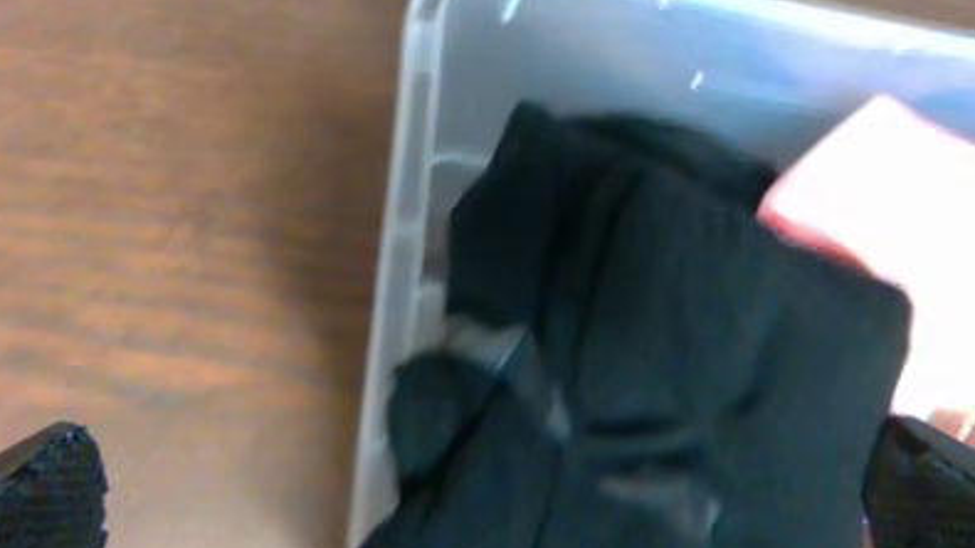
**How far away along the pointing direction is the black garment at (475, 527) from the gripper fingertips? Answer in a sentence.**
The forward distance from the fingertips along the tool axis to the black garment at (475, 527) is 48 mm.

